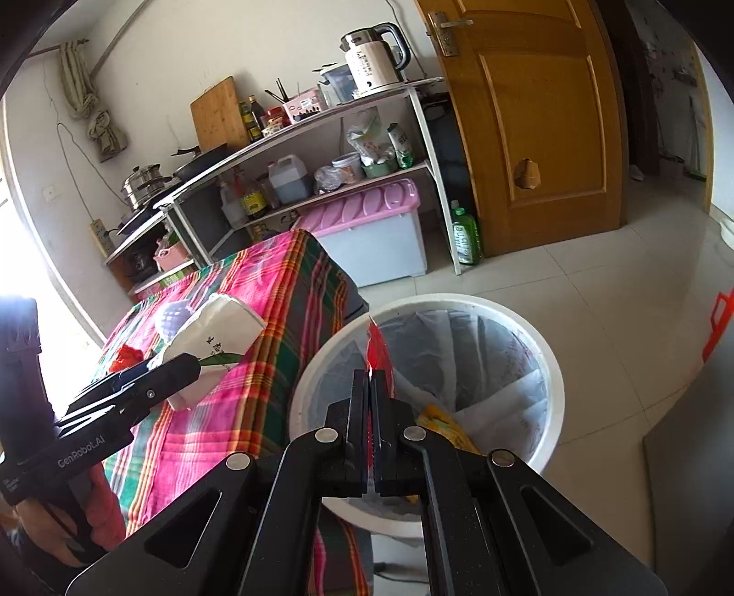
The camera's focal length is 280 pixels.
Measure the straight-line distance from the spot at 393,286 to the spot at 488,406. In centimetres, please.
Taking depth into account, the spot at 393,286 and the spot at 488,406 are 87.0 cm apart.

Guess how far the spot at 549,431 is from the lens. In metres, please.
The range from the camera to the spot at 549,431 is 0.157 m.

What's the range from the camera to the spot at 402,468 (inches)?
Along the camera's viewing axis, the spot at 402,468 is 2.7 in out.

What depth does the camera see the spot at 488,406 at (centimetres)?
In camera coordinates, the spot at 488,406 has a depth of 30.0 cm.

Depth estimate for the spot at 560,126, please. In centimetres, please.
Seen from the camera, the spot at 560,126 lies at a depth of 68.6 cm.

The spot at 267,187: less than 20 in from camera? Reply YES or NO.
NO

